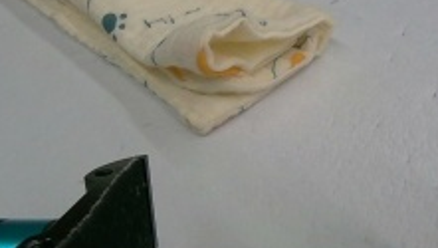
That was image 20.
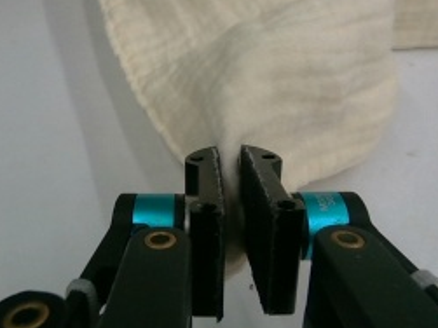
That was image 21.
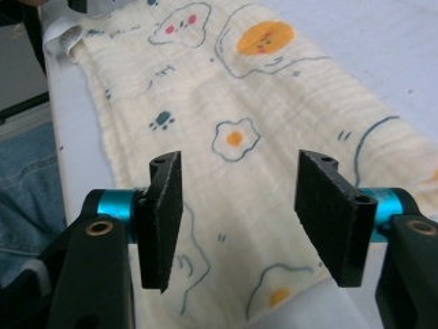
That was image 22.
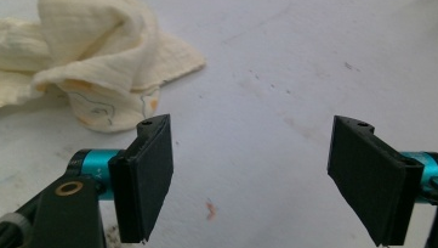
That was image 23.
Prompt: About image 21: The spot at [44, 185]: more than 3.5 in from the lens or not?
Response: yes

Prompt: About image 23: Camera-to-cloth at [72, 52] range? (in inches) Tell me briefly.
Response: Estimated at 6.9 in.

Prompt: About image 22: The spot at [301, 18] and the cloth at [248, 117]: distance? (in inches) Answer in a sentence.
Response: I get 4.3 in.

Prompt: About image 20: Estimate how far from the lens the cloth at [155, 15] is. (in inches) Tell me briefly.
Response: Looks like 8.1 in.

